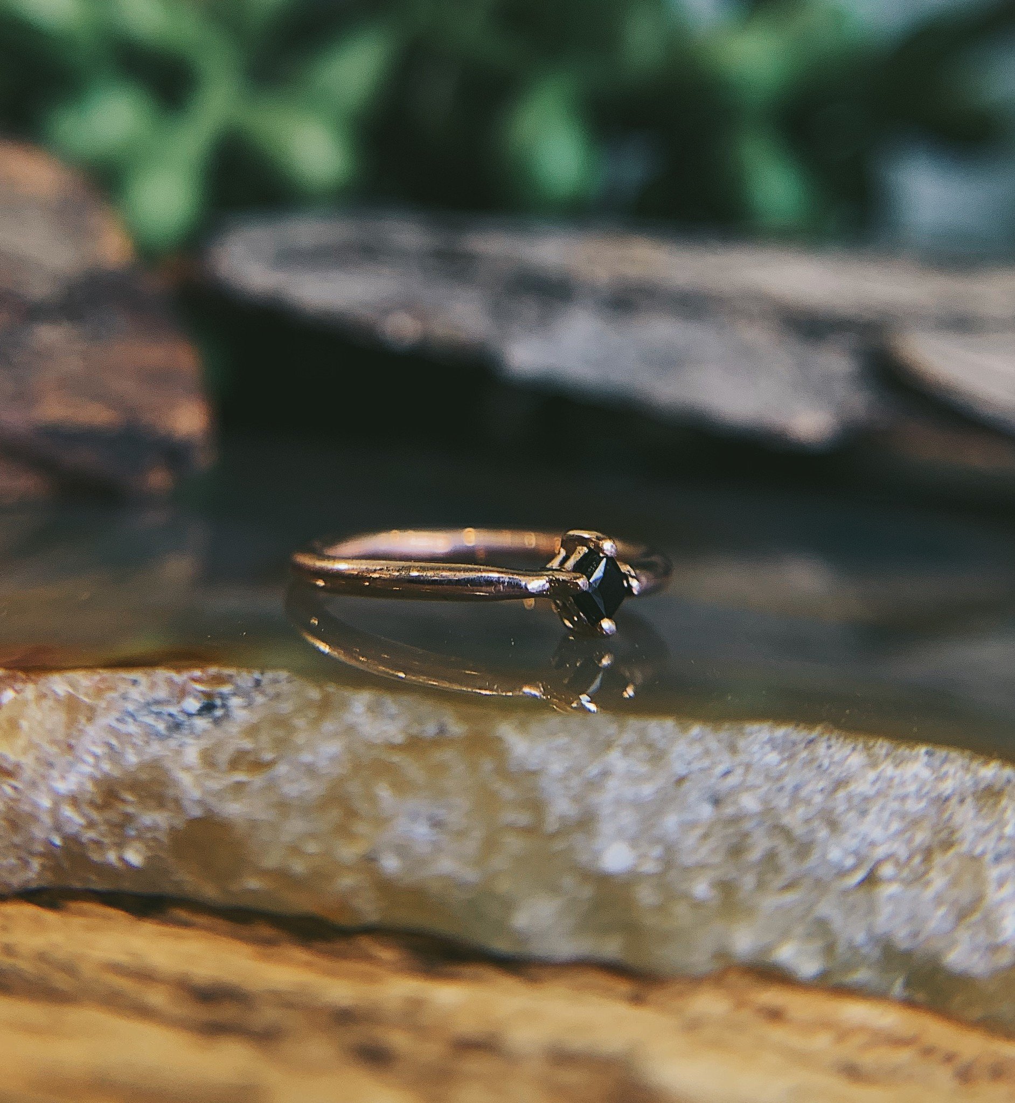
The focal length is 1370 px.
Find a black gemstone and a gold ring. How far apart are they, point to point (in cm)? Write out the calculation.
Black gemstone: pixel (596, 592), depth ≈ 7.4 cm
Gold ring: pixel (473, 578), depth ≈ 7.3 cm
Gap across the image ≈ 0.7 cm
Depth gap = 7.4 - 7.3 = 0.1 cm
Total distance = √(gap across the image² + depth gap²) = √(0.7² + 0.1²) = 0.7 cm
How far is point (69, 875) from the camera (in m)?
0.057
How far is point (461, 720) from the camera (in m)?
0.063
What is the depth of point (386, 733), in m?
0.062
